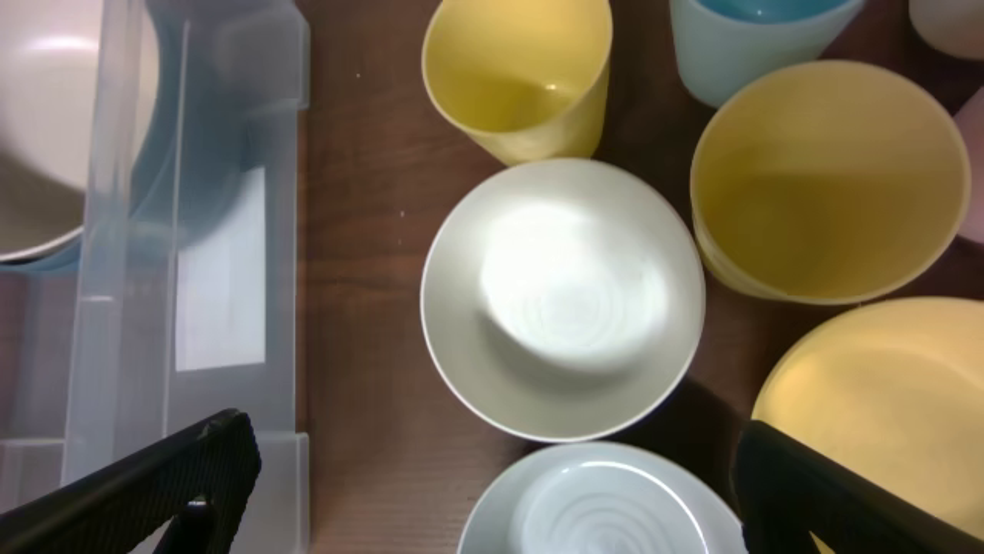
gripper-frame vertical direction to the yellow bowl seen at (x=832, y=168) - up
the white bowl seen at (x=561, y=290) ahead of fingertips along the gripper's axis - 154 mm
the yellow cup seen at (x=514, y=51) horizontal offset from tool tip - right by 12 mm
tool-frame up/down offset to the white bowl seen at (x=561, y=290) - down by 40 mm
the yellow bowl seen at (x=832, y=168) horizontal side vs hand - right
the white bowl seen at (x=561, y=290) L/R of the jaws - right
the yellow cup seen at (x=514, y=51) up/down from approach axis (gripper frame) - up by 70 mm
